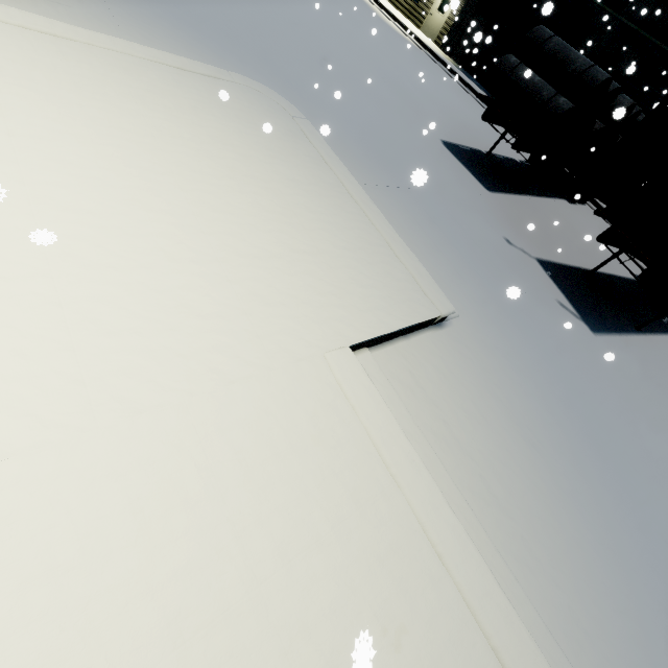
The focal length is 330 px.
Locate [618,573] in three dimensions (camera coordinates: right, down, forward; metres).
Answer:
(3.05, 2.57, 3.58)

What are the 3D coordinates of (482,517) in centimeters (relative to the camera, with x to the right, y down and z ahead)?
(143, 177, 322)

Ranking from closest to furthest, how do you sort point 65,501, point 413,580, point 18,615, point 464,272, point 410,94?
point 18,615 → point 65,501 → point 413,580 → point 464,272 → point 410,94

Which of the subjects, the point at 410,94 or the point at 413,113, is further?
the point at 410,94

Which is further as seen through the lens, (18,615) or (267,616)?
(267,616)

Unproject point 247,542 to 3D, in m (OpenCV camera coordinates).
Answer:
(-0.53, 1.27, 2.04)

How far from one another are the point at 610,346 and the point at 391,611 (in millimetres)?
7423

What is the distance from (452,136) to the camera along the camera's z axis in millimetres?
11062

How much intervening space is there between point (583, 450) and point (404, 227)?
430 cm

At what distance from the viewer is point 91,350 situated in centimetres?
226

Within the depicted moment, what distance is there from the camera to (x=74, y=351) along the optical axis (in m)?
2.21

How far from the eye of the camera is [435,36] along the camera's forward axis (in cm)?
2111

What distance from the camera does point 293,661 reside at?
183cm

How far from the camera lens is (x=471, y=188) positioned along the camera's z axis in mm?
8820

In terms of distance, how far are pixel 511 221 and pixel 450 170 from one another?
6.93 feet

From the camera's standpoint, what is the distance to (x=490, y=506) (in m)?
3.33

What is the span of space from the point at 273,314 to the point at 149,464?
1.56 meters

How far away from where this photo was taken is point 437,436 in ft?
11.6

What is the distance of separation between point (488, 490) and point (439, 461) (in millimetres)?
692

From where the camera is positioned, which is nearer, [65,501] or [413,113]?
[65,501]

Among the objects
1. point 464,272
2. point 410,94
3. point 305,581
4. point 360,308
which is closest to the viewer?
point 305,581

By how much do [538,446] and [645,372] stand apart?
5040 millimetres

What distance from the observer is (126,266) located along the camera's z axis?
2725 millimetres
